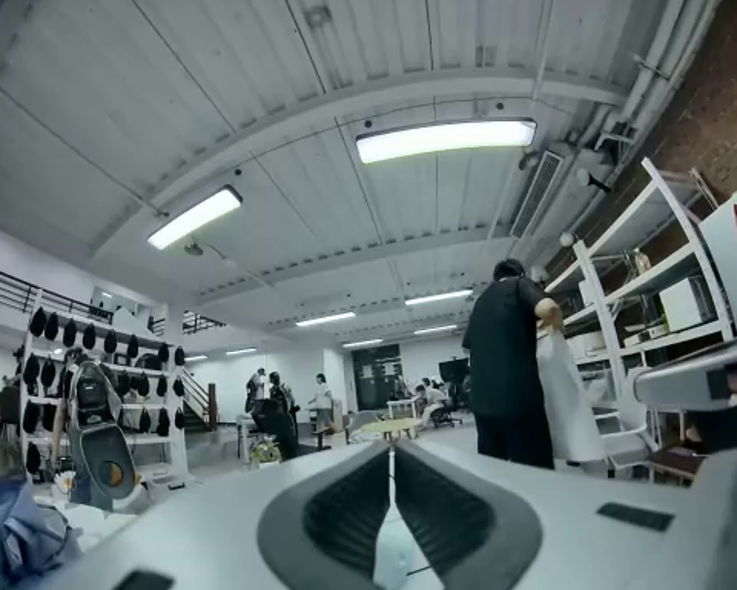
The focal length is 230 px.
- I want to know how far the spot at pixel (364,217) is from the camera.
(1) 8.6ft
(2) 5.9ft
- (1)
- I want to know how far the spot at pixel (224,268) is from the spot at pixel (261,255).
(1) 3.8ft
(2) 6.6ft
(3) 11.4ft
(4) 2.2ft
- (4)
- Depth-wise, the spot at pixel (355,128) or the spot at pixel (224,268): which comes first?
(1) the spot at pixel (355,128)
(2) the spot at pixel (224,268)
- (1)
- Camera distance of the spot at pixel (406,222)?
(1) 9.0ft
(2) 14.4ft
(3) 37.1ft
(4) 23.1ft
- (1)
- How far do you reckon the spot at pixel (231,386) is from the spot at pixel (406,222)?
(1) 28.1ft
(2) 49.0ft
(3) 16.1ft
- (3)
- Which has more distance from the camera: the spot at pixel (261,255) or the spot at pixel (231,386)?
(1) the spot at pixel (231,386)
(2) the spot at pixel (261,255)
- (1)
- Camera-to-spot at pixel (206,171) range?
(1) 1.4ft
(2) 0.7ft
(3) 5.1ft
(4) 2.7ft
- (3)
